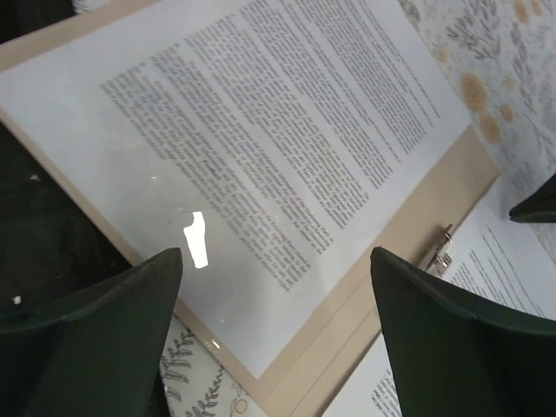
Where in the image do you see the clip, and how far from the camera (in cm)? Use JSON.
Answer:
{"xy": [441, 248], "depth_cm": 28.8}

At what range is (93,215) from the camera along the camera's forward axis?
178 mm

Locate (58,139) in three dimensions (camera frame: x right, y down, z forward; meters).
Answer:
(-0.114, -0.038, 0.175)

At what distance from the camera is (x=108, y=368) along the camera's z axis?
0.086 m

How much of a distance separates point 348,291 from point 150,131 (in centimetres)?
16.7

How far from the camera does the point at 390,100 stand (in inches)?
11.20

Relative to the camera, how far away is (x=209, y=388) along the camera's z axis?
194 mm

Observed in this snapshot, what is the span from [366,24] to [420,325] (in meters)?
0.268

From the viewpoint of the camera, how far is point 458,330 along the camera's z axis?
77mm

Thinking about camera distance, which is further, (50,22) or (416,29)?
(416,29)

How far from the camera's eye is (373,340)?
0.809ft

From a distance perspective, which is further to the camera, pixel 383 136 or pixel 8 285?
pixel 383 136

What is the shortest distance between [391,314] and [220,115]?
15.7cm

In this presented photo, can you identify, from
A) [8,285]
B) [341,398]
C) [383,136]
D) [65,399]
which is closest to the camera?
[65,399]

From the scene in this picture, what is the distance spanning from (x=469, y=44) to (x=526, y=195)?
16.8cm

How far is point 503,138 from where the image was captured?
0.351m

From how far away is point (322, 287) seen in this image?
0.233 metres

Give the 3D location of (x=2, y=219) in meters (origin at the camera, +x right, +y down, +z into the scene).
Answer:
(-0.132, 0.003, 0.161)
